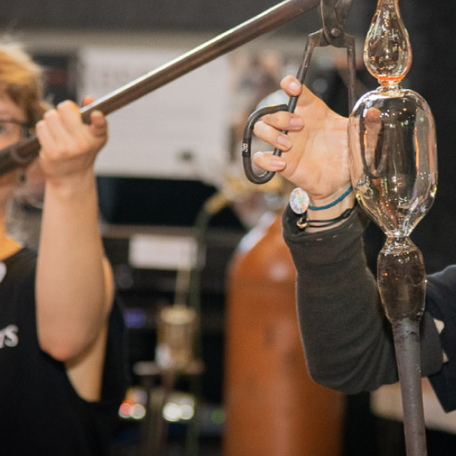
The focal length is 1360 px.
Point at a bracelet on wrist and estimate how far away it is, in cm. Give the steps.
Position in the image: (305, 208)
Opposite edges: (290, 208), (352, 210)
Size in the image = √((352 − 290)² + (210 − 208)²) = 62 px
Physical size ≈ 5.8 cm
Distance = focal length × physical size ÷ size in the image = 1360 × 5.8 ÷ 62 = 127.2 cm
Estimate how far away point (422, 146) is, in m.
1.070
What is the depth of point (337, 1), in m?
1.166
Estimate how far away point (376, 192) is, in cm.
107.8
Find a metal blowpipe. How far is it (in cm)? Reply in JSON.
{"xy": [168, 75], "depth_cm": 125.5}
